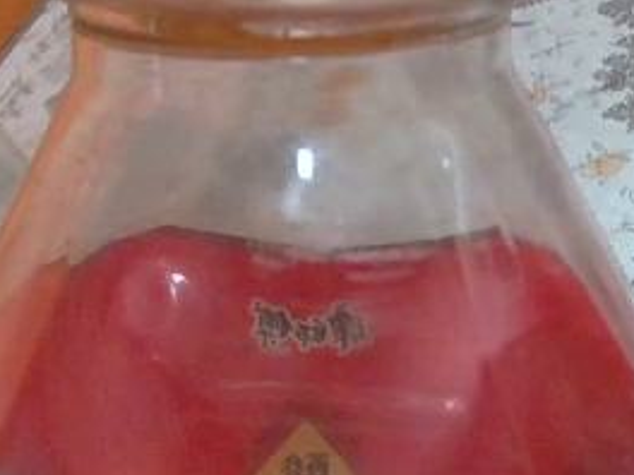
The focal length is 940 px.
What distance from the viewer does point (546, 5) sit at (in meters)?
0.464

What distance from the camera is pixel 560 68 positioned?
0.426 m

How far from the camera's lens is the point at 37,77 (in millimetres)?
670

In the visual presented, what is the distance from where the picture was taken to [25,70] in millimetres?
689

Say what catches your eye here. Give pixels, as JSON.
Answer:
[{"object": "red bottle", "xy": [301, 406]}]

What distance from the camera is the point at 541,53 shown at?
17.34 inches

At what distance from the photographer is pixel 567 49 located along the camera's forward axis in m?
0.434
